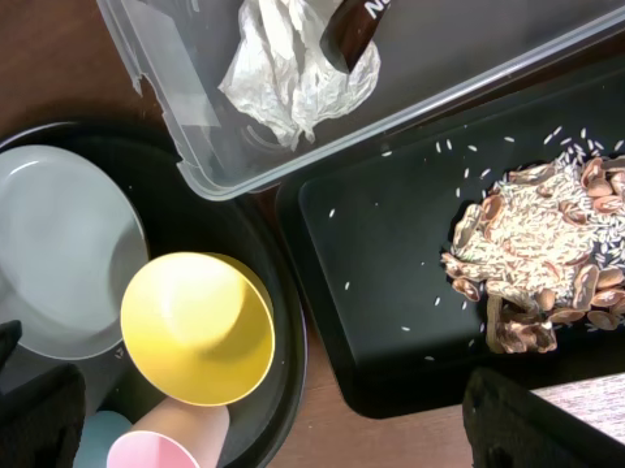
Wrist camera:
> Is the camera more than 1.9 inches away from the point at (529, 397)? True or false?
True.
> how far away is the point at (458, 134) from the camera in this shot
In inches, please.
11.8
> How far does the point at (552, 178) lie from the point of view of this shot in inches?
11.6
